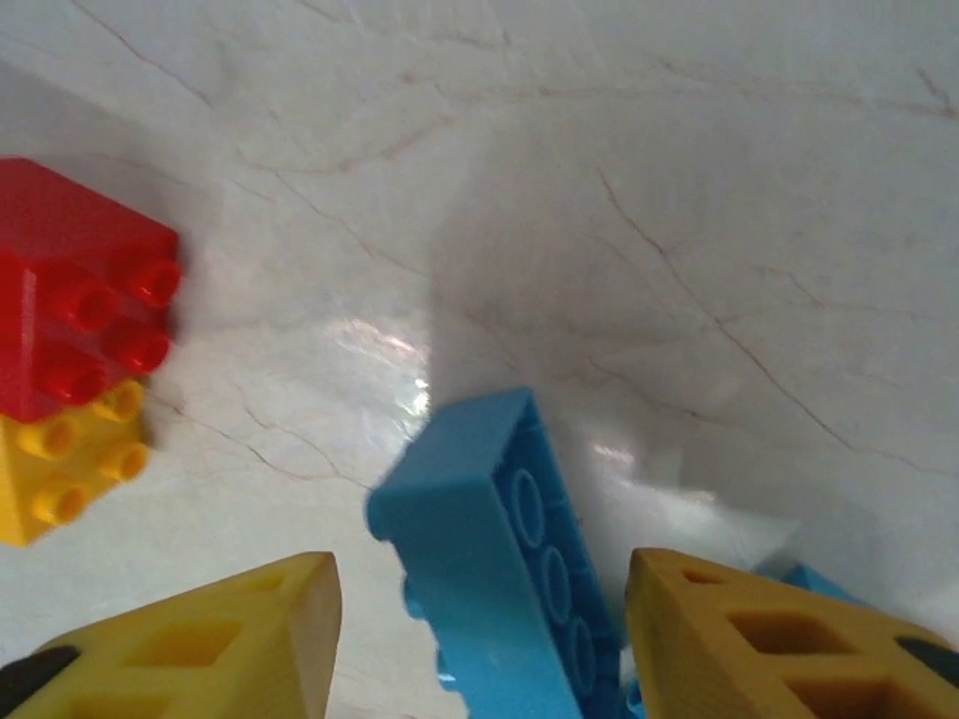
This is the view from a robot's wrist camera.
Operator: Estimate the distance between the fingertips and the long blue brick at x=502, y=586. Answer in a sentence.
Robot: It measures 0.8 cm.
